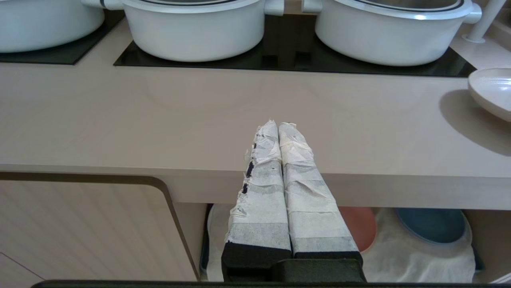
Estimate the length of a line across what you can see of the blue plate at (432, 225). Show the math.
Actual size: about 17.9 cm
Opposite edges: (404, 225), (465, 227)
Size in pixels = sqrt((465 - 404)^2 + (227 - 225)^2) = 61 px
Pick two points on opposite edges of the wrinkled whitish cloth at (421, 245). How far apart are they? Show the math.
Actual size: about 27.7 cm
Opposite edges: (372, 245), (470, 245)
Size in pixels = 470 - 372 = 98 px
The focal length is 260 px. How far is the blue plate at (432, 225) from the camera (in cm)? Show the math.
Depth = focal length * actual size / size in pixels = 260 * 17.9 / 61 = 76.3 cm
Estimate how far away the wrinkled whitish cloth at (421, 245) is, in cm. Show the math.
Depth = focal length * actual size / size in pixels = 260 * 27.7 / 98 = 73.5 cm
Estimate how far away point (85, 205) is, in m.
0.426
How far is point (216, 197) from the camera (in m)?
0.413
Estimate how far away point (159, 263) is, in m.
0.589
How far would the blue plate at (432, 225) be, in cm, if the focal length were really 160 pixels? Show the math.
Depth = focal length * actual size / size in pixels = 160 * 17.9 / 61 = 47.0 cm
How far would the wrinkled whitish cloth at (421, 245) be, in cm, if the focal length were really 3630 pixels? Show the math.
Depth = focal length * actual size / size in pixels = 3630 * 27.7 / 98 = 1026.0 cm
